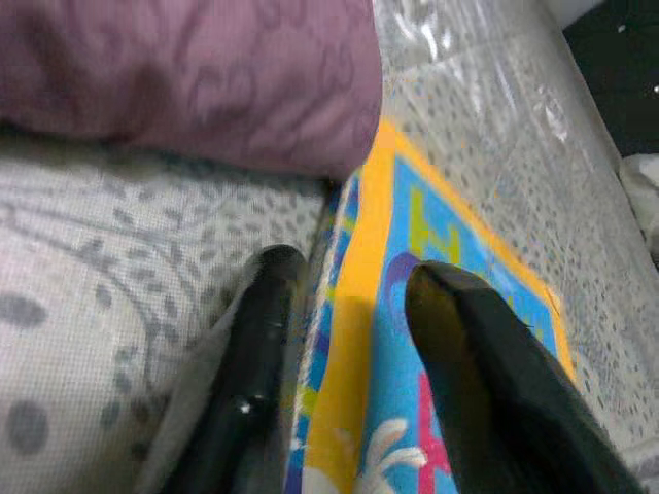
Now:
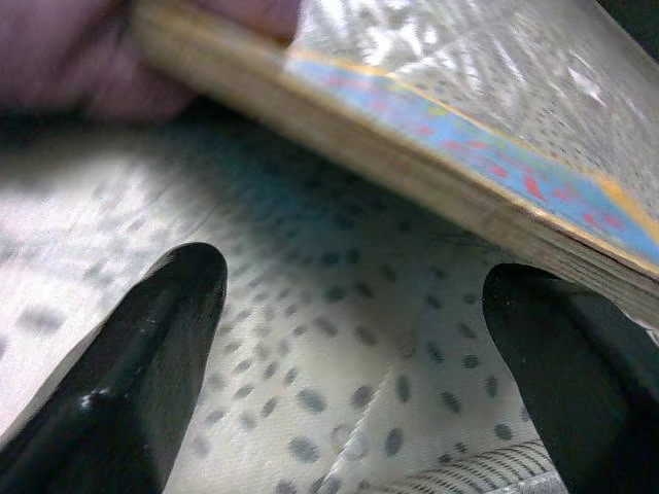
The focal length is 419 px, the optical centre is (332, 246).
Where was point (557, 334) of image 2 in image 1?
on the gripper
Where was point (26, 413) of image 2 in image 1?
on the gripper
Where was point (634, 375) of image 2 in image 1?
on the gripper
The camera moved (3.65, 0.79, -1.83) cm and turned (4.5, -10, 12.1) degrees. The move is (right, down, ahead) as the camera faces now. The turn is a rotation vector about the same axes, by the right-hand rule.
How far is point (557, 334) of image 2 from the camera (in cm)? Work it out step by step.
Match in image 1: it moves with the camera, so can't triangulate
Estimated depth ≈ 7.3 cm
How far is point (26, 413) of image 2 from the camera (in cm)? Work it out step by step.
Match in image 1: it moves with the camera, so can't triangulate
Estimated depth ≈ 5.6 cm
